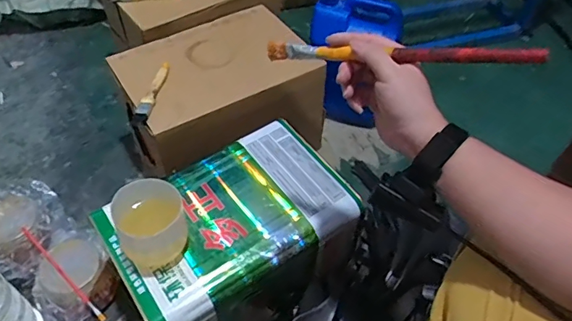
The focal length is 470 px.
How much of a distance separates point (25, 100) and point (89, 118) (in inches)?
6.49

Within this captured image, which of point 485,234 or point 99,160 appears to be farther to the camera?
point 99,160

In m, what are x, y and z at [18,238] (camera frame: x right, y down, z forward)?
(-0.457, 0.133, 0.800)

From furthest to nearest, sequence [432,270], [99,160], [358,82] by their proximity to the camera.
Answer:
1. [99,160]
2. [432,270]
3. [358,82]

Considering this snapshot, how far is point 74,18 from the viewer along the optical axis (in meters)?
1.28

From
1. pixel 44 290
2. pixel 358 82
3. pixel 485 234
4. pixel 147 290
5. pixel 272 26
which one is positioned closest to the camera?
pixel 485 234

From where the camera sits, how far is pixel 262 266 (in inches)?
25.41

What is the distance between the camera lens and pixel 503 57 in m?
0.41

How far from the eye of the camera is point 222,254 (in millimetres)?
633

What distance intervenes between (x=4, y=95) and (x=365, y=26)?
34.36 inches

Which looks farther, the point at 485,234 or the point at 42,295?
the point at 42,295

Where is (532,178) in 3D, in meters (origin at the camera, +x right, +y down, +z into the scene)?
(0.213, 0.016, 0.405)

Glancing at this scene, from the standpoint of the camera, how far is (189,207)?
678mm

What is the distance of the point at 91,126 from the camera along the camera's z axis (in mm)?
1108

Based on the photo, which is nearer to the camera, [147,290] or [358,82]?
[358,82]

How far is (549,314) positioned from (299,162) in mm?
419

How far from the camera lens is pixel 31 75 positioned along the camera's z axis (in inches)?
47.00

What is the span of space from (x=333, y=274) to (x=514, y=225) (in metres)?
0.47

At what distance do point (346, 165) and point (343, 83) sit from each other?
1.998 ft

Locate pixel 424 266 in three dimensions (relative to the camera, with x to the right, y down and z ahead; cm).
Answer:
(24.2, 18.7, 82.3)

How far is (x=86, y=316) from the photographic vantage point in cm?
74.8

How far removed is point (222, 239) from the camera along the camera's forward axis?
2.137 ft

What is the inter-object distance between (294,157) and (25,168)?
0.60 m
